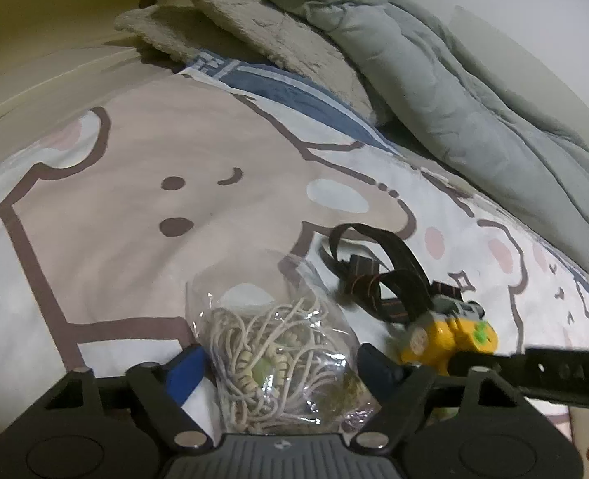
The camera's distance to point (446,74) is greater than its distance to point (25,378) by 0.406 metres.
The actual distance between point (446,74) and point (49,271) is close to 0.673 metres.
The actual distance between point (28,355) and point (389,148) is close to 0.454 metres.
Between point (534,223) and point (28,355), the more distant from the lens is point (534,223).
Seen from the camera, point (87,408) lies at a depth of 0.058 metres.
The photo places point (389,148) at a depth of 0.417 metres.
